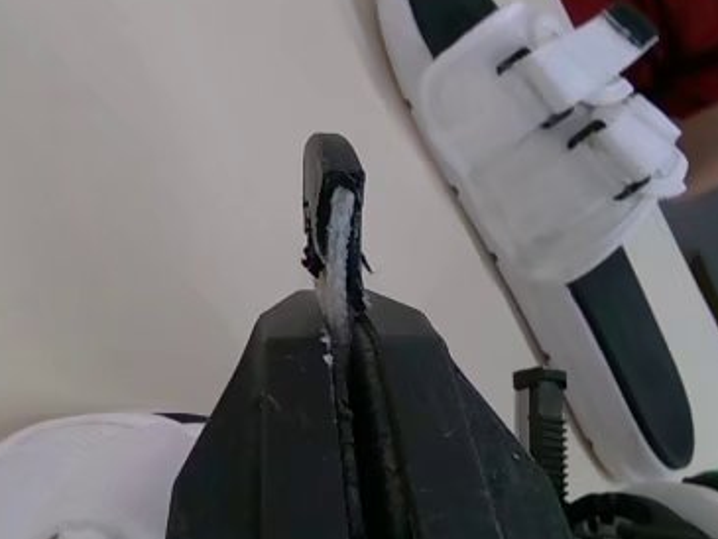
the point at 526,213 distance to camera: 32.8 centimetres.
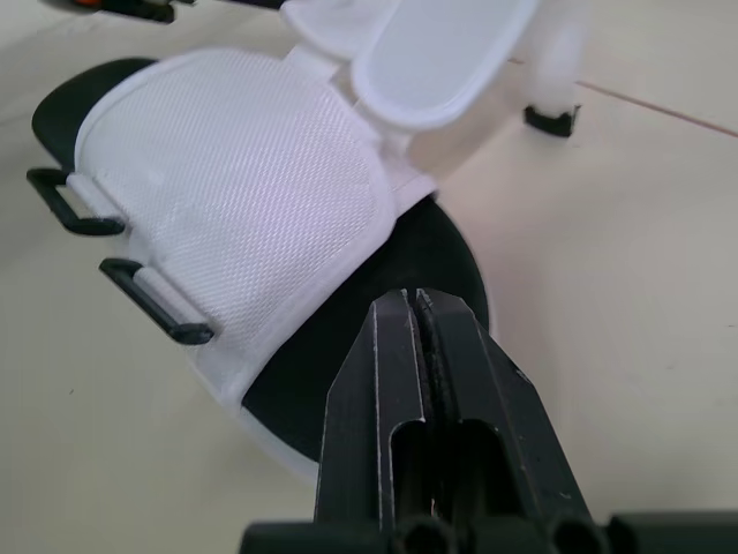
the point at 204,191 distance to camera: 12.3 centimetres.
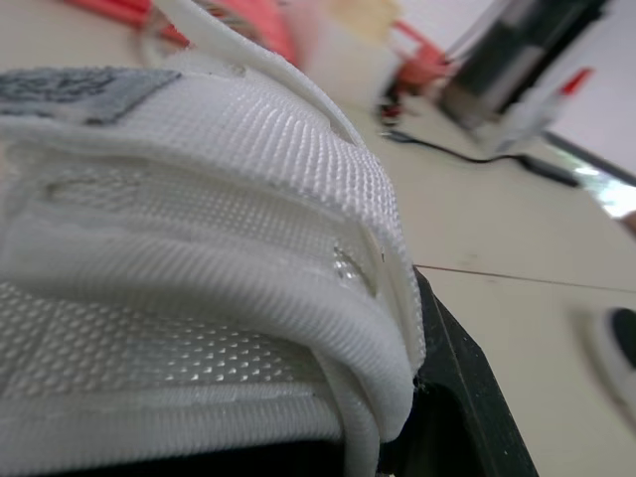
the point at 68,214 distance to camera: 5.2 centimetres.
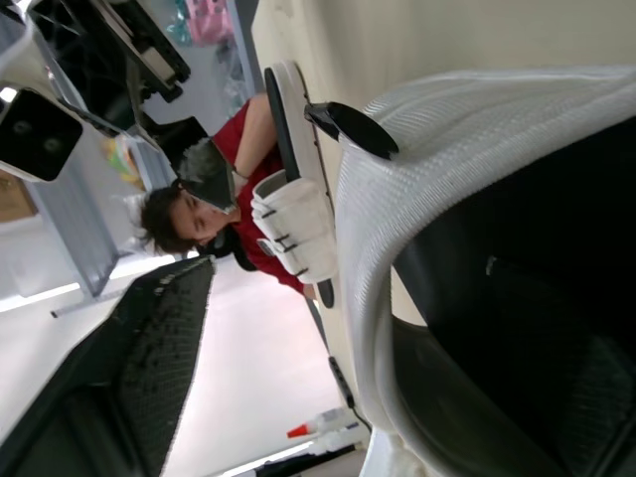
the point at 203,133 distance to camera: 22.3 centimetres.
